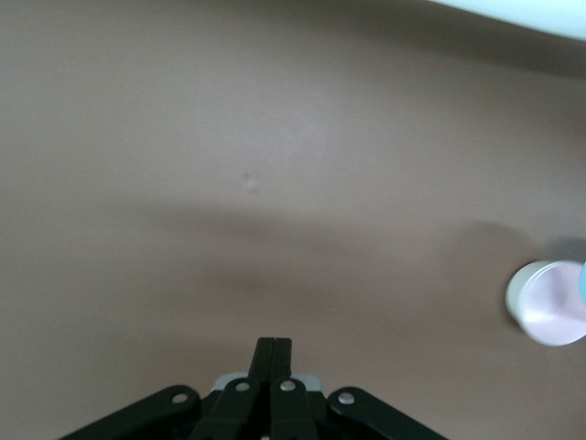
Determine whether the spot at (74, 104) or the spot at (477, 340) is closer to the camera. Reply in plain English.
Answer: The spot at (74, 104), it seems.
From this vantage point, how far off is the spot at (367, 315)? Reply in plain English.
Answer: Maybe 0.520 meters.
How far from the camera would you say the spot at (81, 159) is? Reply in plain English.
Answer: Roughly 0.460 meters from the viewpoint.
Is the spot at (276, 139) nearer to the camera than the spot at (495, 358), or the other way round? Reply in plain English.
Answer: The spot at (276, 139) is nearer the lens.
In this picture, how far from the camera is the spot at (295, 368)? Reply in plain English.
Answer: Somewhere near 0.523 meters.
dist the spot at (495, 358) to the spot at (81, 159)? Reply in plain English.
Answer: 0.664 meters
